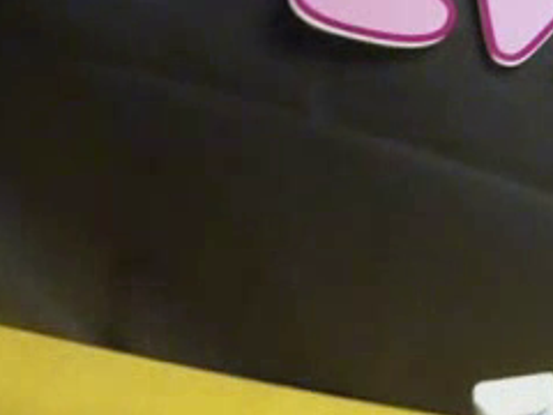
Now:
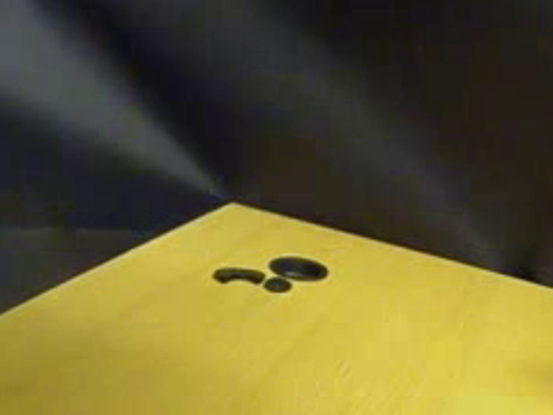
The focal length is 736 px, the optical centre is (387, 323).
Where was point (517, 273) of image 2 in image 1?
[103, 342]
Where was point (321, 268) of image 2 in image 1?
out of view
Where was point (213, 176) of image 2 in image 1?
out of view
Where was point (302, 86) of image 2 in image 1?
out of view
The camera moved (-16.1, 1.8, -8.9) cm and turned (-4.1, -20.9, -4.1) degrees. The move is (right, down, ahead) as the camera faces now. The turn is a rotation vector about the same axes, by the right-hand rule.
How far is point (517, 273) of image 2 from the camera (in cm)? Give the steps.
Match in image 1: (103, 342)
Lens distortion: too large to triangulate
Depth: about 73.4 cm
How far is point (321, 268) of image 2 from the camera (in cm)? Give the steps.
Match in image 1: out of view, so can't triangulate
Depth: about 65.8 cm
